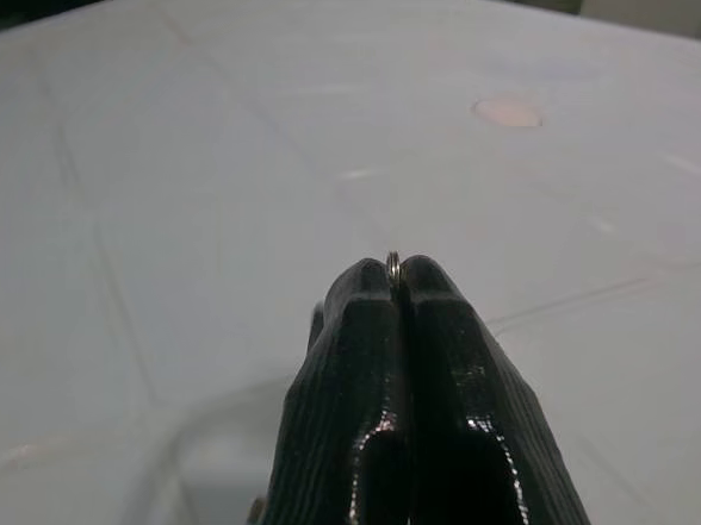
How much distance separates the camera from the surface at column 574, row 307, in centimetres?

18.5cm

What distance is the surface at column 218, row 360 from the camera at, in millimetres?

152mm

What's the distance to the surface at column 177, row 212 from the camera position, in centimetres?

20.9cm

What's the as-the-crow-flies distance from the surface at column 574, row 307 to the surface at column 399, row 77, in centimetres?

24.5cm

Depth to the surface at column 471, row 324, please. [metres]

0.070m

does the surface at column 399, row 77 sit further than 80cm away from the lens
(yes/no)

no

